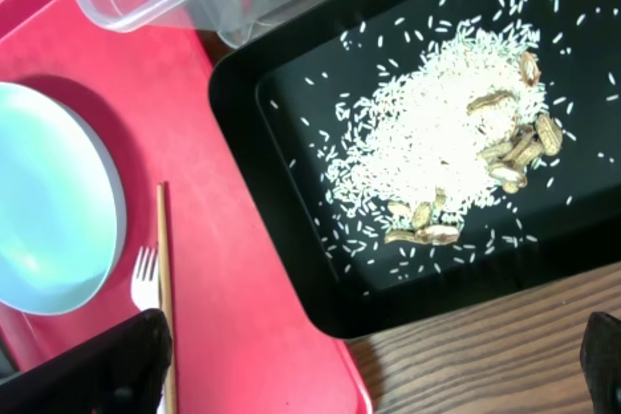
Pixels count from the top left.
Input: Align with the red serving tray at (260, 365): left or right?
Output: left
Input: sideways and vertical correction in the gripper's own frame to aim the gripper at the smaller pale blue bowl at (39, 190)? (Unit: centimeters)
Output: 27.1 to the left / 8.2 down
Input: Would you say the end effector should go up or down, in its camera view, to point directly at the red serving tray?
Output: down
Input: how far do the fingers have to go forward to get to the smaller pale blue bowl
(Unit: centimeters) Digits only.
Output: 23.1
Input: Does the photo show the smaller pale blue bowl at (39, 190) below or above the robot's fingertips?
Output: above
